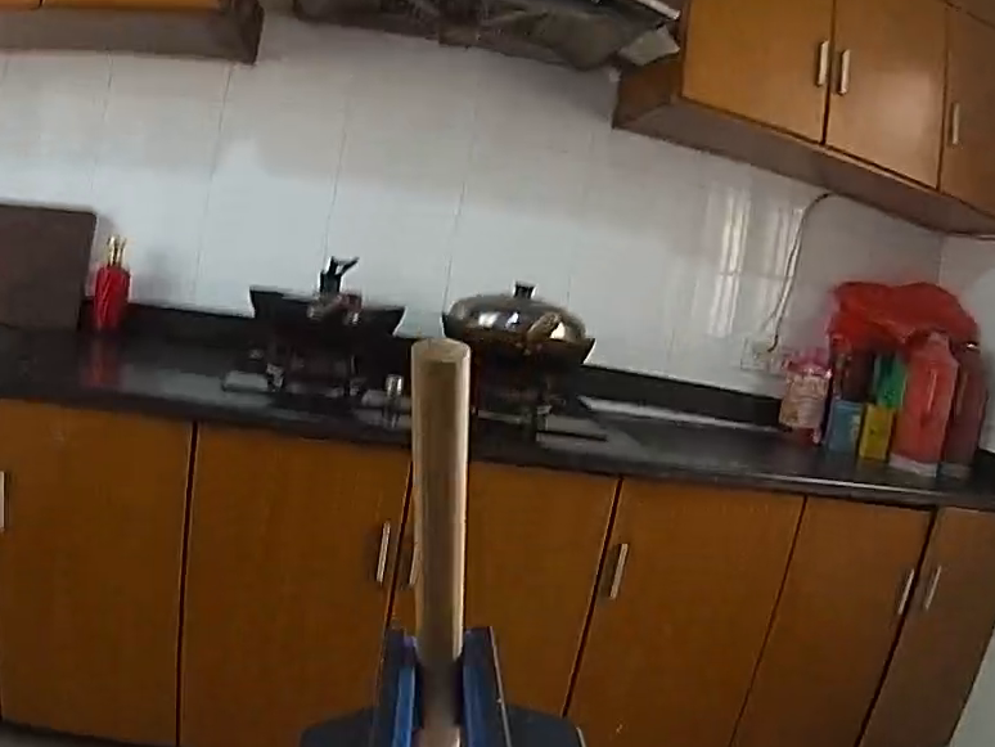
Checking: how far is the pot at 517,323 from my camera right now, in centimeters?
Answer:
approximately 147.9 centimeters
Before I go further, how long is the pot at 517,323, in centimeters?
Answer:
approximately 27.0 centimeters
